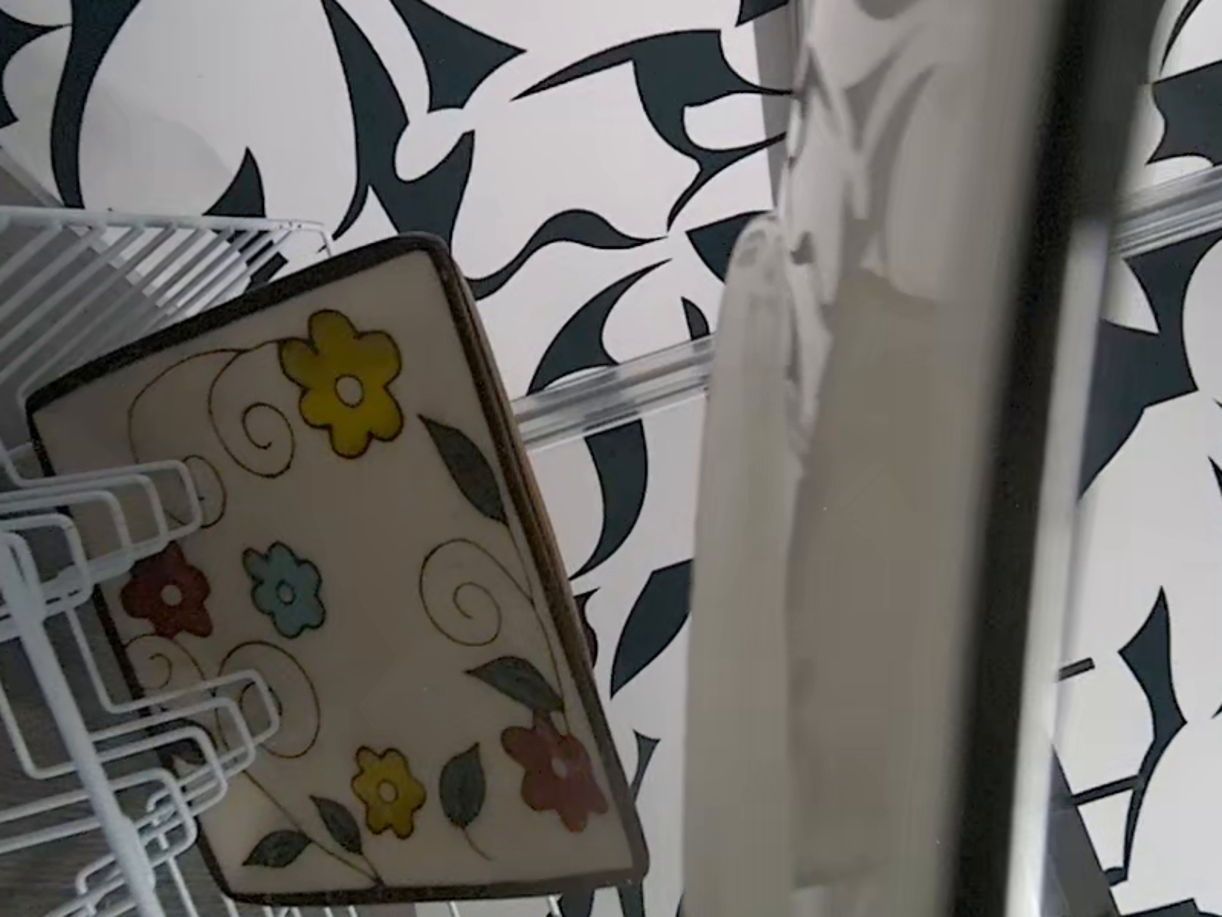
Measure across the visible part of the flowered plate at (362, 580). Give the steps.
Real size ≈ 21.3 cm
Opposite edges: (229, 306), (452, 898)
Apparent size = sqrt((452 - 229)^2 + (898 - 306)^2) = 633 px
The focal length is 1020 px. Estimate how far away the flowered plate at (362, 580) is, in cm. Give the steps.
Distance = focal length * real size / apparent size = 1020 * 21.3 / 633 = 34.3 cm
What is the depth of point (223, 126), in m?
0.54
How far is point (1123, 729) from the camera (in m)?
0.74
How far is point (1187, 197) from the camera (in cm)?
86.0
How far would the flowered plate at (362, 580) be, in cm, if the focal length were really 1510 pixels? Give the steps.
Distance = focal length * real size / apparent size = 1510 * 21.3 / 633 = 50.8 cm
